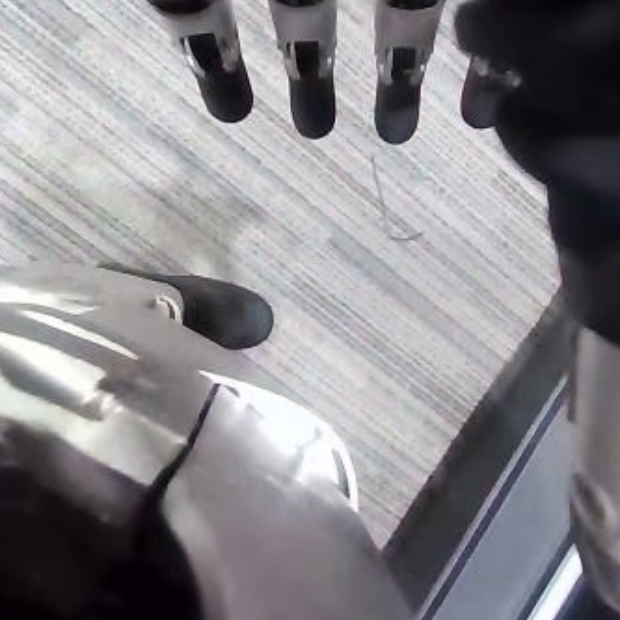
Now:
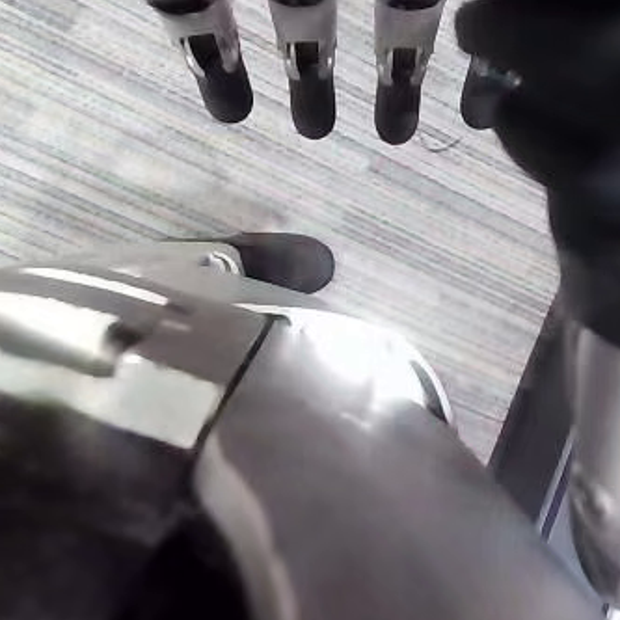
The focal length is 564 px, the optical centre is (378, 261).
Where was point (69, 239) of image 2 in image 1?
[14, 242]
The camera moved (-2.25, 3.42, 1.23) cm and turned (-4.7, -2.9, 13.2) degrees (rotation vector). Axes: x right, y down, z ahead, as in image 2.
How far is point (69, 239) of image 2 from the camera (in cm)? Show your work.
Match in image 1: (14, 242)
Lens distortion: small
Without the rotation = (14, 242) rotated by (4.7, 2.9, -13.2) degrees = (53, 275)
Disparity in y = 275 − 239 = 36 px
Pixels from centre = 275 − 261 = 14 px
Depth = (focal length × move down − pixels from centre × move ahead) ÷ disparity = (564 × 3.42 − 14 × 1.23) ÷ 36 = (1928.88 − 17.22) ÷ 36 = 1911.66 ÷ 36 = 53.1 cm
